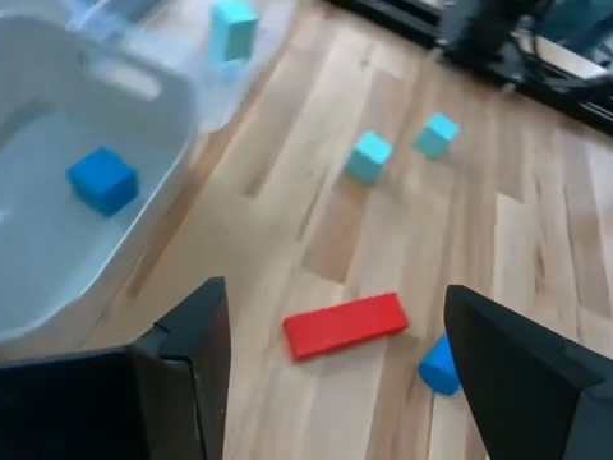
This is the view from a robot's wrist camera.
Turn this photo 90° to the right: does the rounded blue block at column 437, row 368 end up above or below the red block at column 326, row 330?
below
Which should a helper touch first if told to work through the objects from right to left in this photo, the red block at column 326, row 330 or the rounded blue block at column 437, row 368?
the rounded blue block
